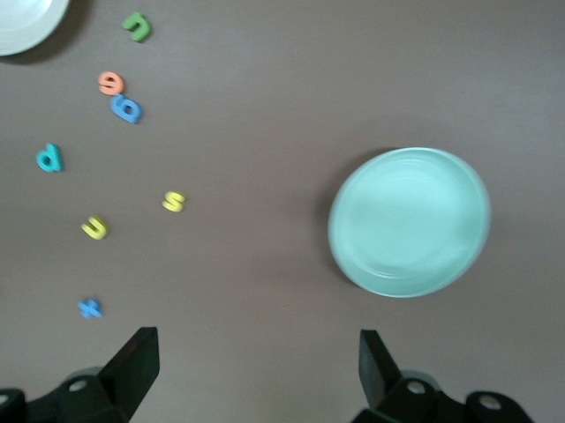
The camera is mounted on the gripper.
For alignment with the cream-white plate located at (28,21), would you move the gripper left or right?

left

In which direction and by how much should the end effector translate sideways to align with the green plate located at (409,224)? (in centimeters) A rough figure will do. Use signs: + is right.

+18

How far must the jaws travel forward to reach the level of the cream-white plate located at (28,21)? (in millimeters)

245

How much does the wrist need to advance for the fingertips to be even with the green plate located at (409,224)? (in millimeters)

285

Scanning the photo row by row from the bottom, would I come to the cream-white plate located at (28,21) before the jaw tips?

no

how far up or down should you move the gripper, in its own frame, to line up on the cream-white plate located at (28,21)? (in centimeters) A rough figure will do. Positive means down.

-25

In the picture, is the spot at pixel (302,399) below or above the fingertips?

below

